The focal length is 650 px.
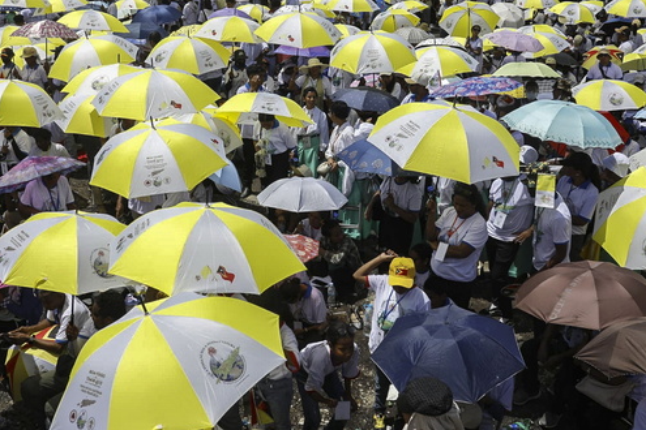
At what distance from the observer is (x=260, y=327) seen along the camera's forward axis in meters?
3.71

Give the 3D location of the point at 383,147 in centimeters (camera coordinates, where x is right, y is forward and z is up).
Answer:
(52, 567, 59)

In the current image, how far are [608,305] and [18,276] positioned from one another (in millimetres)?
4125

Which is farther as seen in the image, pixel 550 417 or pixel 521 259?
pixel 521 259

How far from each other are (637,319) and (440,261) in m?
1.67

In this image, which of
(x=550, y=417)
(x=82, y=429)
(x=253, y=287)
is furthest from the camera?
(x=550, y=417)

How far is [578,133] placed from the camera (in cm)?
607

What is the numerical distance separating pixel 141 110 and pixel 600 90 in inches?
214

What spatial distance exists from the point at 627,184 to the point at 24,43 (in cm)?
896

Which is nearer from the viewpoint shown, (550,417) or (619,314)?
(619,314)

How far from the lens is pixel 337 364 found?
4.68 m

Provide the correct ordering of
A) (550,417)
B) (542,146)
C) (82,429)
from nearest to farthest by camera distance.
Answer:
(82,429) < (550,417) < (542,146)

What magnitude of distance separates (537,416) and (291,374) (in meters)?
2.37

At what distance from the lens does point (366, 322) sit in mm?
5888

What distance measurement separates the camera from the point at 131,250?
437cm

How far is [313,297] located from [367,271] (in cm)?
69

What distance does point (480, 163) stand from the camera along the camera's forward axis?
5341 mm

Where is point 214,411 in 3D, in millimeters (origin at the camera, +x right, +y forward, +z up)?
(-531, 3256, -951)

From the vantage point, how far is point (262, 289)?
13.7 feet

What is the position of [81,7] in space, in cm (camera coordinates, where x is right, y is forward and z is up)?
(-496, 1295, 427)

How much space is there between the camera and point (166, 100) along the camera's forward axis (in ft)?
22.4

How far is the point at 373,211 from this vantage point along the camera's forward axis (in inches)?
273

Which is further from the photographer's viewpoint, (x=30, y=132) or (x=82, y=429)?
(x=30, y=132)
